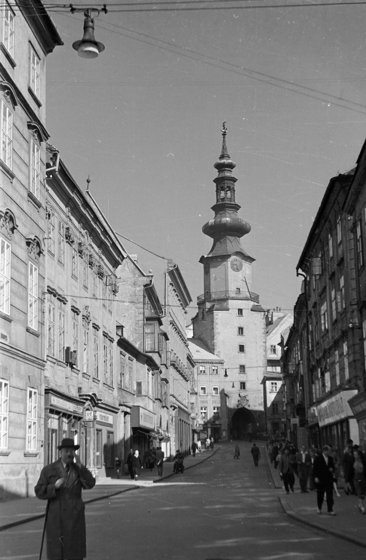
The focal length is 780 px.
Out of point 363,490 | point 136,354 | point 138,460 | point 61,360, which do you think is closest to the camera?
point 363,490

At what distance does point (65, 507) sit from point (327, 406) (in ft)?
98.9

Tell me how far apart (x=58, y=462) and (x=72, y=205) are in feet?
80.8

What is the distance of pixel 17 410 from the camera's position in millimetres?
22219

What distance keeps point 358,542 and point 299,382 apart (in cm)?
4596

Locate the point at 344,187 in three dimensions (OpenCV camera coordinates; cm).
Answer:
(687, -393, 3291)

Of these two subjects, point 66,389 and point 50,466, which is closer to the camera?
point 50,466

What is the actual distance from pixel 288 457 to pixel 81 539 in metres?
20.5

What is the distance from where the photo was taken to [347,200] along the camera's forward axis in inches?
1187

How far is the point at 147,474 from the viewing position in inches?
1743

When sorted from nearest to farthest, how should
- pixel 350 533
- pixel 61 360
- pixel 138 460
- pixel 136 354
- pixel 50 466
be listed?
pixel 50 466 < pixel 350 533 < pixel 61 360 < pixel 138 460 < pixel 136 354

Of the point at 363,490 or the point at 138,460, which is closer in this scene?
the point at 363,490

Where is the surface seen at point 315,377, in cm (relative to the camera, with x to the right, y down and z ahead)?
(783, 578, 4584)

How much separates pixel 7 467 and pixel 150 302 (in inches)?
1554

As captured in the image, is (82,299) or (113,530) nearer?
(113,530)

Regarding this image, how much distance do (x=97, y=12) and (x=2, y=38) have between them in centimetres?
931

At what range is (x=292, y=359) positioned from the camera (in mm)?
72125

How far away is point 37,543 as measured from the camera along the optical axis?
12977 mm

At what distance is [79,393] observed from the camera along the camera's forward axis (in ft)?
106

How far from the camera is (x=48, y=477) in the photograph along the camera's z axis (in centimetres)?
856

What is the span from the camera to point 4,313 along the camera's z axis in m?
21.2

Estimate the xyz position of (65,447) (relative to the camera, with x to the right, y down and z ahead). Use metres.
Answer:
(-1.35, 1.93, 8.91)

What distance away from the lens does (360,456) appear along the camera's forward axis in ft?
66.9
